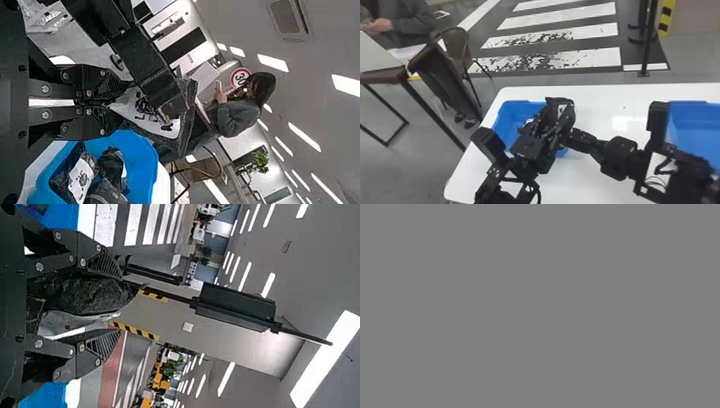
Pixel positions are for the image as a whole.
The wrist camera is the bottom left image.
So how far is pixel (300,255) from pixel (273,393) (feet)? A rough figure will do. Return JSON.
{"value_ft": 7}
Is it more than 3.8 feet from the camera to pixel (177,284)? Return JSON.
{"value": true}
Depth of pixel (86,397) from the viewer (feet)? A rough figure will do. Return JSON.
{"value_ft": 9}
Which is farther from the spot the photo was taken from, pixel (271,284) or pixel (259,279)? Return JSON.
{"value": "pixel (259,279)"}
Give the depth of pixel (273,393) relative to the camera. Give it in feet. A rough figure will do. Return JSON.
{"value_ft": 9}
